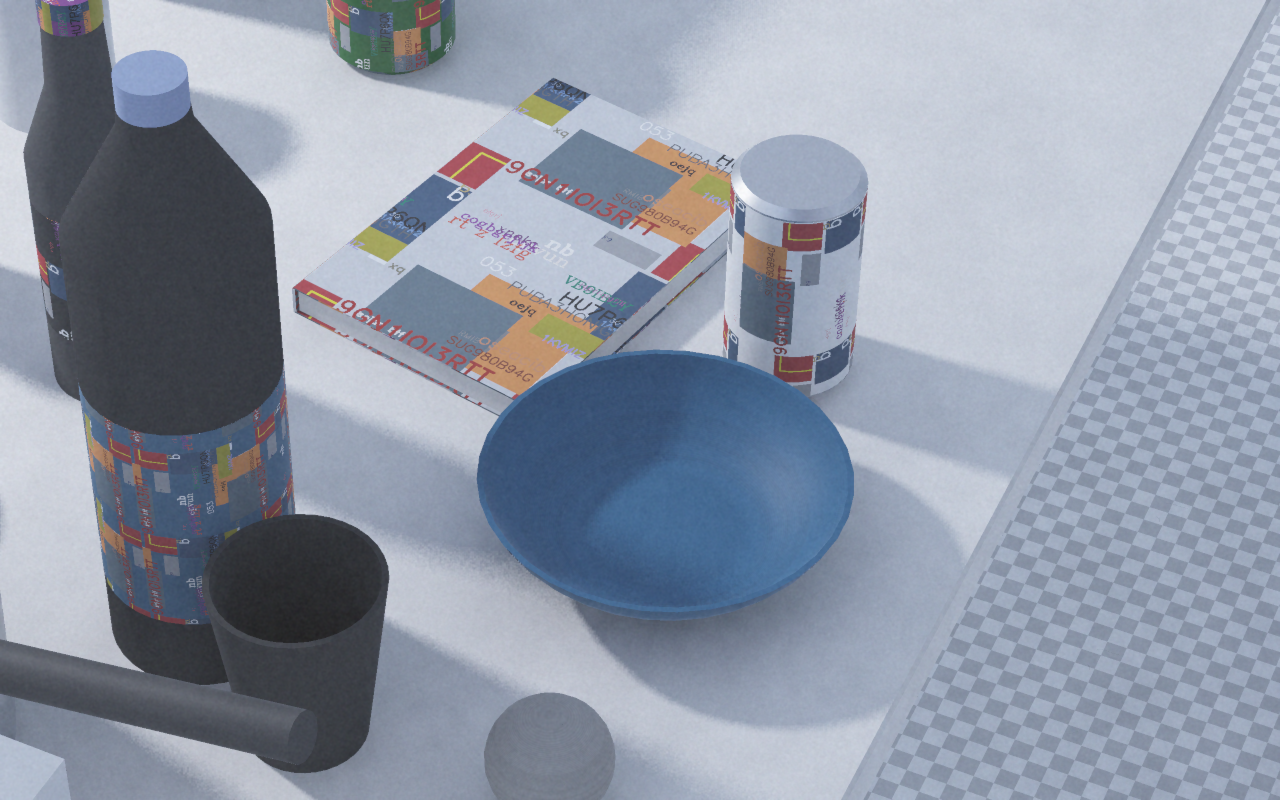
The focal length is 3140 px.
How far does the ball near (x=549, y=750) lie from the point of view of this shot? In m, please. Just the number.
Answer: 1.33
How far is the bottle near (x=173, y=362) from the surface at (x=111, y=350)? In m, please. Just the number.
Answer: 0.03
Which is further into the scene, the surface at (x=697, y=471) or the bottle near (x=173, y=362)?
Answer: surface at (x=697, y=471)
What is the depth value of the can near (x=795, y=260)? In m, please. Just the number.
Answer: 1.51
Work out how far the surface at (x=592, y=425) is from the camera's viewpoint. In m, please. Just the number.
Answer: 1.53
